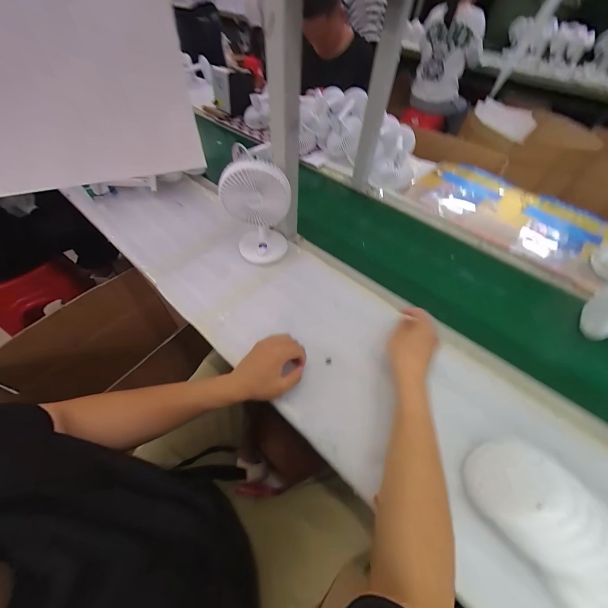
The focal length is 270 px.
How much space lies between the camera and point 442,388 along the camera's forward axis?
1.460ft

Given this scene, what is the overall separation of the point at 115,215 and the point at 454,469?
37.84 inches

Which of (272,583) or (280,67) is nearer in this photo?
(272,583)

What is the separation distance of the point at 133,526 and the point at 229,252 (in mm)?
522

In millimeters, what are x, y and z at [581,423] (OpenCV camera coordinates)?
(455, 196, 439)

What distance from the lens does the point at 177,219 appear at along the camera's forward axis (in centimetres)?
74.7

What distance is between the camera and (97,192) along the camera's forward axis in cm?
76.4

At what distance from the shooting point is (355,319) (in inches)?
22.15

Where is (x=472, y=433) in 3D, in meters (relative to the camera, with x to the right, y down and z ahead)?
(0.252, 0.193, 0.400)

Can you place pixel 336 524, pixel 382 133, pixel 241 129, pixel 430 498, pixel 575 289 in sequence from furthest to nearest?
pixel 241 129
pixel 382 133
pixel 575 289
pixel 336 524
pixel 430 498

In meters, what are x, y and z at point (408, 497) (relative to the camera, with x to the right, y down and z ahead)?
(0.124, 0.231, 0.319)

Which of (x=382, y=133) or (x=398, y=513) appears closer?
(x=398, y=513)

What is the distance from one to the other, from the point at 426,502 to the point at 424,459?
4.4cm

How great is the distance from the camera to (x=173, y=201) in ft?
2.576

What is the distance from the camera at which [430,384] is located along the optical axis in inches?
17.86

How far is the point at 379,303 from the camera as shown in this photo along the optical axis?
557 millimetres

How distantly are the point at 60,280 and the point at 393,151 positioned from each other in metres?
1.390

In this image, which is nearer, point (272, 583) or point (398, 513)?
point (398, 513)

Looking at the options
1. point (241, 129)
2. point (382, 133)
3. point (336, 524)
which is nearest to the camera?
point (336, 524)

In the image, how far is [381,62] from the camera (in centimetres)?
58.3

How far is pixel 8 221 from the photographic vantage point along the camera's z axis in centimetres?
103.6

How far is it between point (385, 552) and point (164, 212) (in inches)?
34.15

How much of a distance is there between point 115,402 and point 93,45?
57.9 cm
